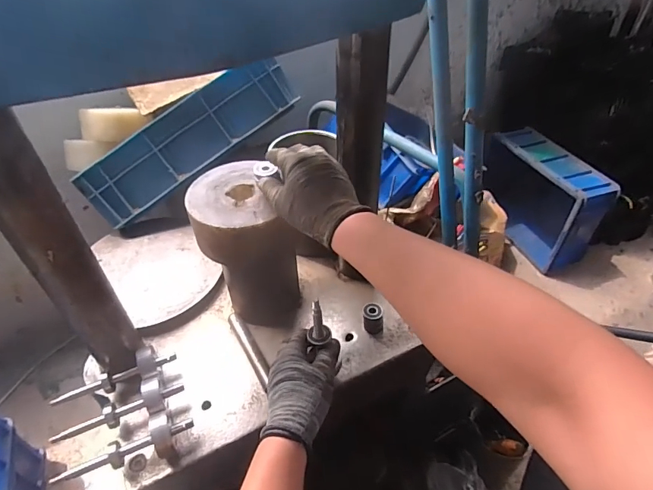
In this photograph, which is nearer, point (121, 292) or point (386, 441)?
point (121, 292)

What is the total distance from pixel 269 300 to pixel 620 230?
1.265 metres

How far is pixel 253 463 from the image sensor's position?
43.4 centimetres

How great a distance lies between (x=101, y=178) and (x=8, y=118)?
405mm

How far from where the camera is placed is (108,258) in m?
0.738

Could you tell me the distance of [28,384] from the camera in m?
1.064

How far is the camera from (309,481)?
86.0cm

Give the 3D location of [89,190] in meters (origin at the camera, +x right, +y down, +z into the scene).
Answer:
(-0.423, -0.097, 0.742)

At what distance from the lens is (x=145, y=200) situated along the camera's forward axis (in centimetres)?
76.9

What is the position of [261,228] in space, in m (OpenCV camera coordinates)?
(-0.079, -0.020, 0.508)

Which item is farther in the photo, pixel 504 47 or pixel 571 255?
pixel 504 47

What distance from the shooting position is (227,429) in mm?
547

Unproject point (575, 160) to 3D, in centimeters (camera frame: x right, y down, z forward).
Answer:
(74.2, -25.2, 127.8)

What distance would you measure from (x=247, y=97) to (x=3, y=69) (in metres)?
0.505

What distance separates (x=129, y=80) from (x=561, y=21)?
1493 millimetres

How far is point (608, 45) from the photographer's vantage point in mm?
1265

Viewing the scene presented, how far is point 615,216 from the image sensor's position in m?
1.332

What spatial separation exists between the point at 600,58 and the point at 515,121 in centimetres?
31.7

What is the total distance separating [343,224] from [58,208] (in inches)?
11.68

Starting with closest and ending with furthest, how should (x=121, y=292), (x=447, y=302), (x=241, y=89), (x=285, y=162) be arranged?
(x=447, y=302), (x=285, y=162), (x=121, y=292), (x=241, y=89)

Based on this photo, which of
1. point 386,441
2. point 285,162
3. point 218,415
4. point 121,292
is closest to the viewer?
point 285,162

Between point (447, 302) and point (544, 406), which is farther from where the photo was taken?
point (447, 302)

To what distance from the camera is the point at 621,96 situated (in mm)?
1283
